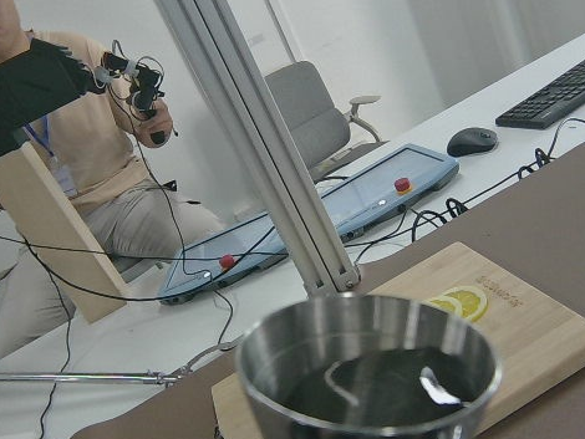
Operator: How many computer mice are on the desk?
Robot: Just one
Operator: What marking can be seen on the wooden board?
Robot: There is some small brown lettering on its surface.
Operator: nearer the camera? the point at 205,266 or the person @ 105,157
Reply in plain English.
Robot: The point at 205,266 is the nearer one.
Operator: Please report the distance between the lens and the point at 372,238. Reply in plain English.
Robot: About 1.025 metres from the camera.
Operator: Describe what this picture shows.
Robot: A tilted view of a white desk with a metal container in front of a wooden board, and a seated person, an office chair and electronic equipment behind.
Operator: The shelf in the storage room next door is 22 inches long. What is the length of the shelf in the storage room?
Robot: The shelf is 22 inches long.
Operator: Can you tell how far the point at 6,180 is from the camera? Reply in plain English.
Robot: I'd estimate 1.168 metres.
